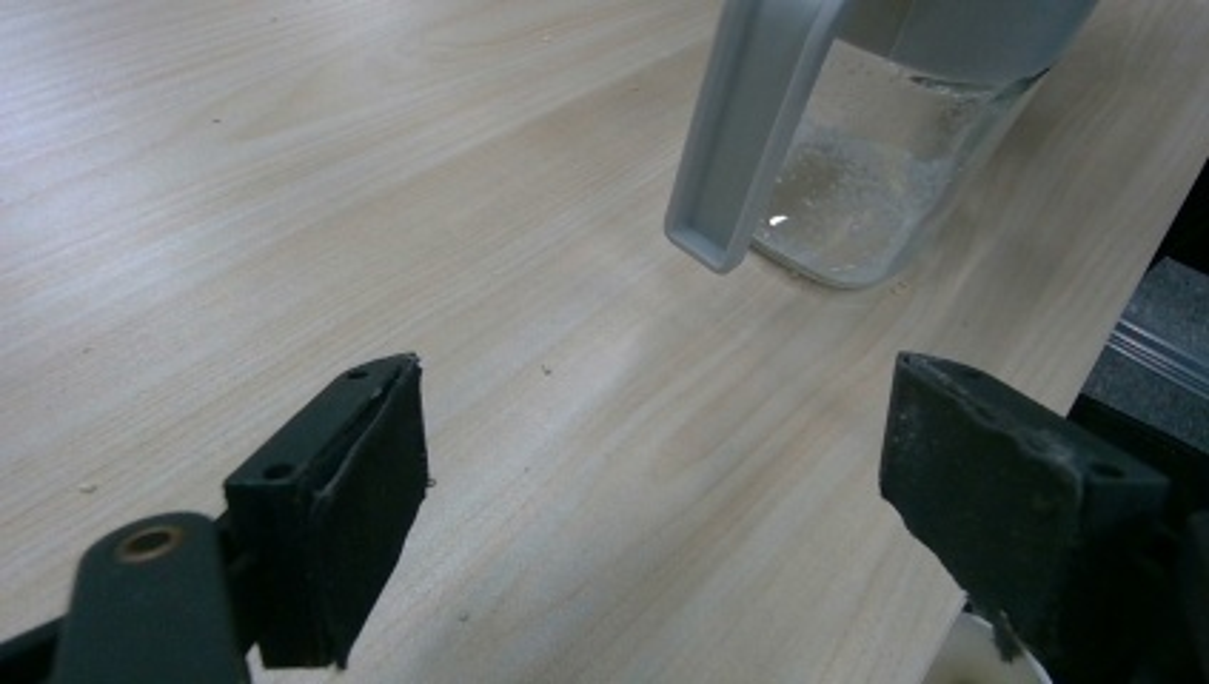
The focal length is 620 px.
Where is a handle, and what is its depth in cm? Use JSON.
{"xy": [774, 32], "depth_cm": 11.8}
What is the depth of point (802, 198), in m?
0.169
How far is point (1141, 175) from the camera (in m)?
0.244
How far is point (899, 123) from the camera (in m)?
0.144
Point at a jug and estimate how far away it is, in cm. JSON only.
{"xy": [868, 92], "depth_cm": 14.2}
